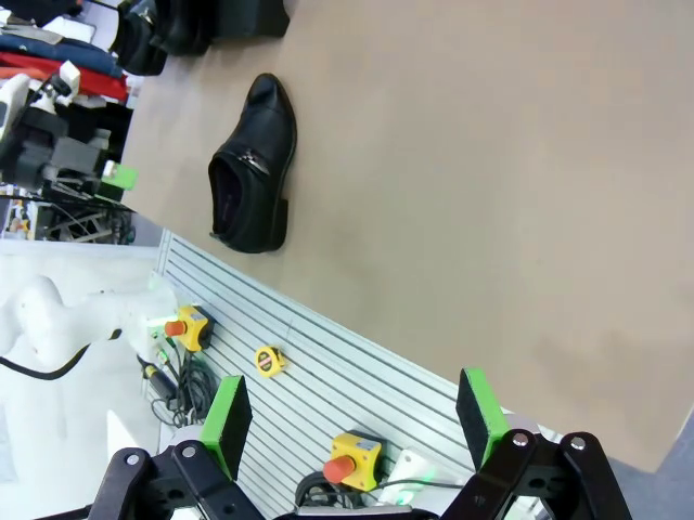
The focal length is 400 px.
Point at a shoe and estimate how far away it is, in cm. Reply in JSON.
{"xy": [251, 166], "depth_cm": 48.4}
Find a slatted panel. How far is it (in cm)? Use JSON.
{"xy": [316, 380], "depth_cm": 68.8}
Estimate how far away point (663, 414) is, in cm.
27.2
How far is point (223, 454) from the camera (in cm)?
10.1
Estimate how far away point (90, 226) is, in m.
3.044
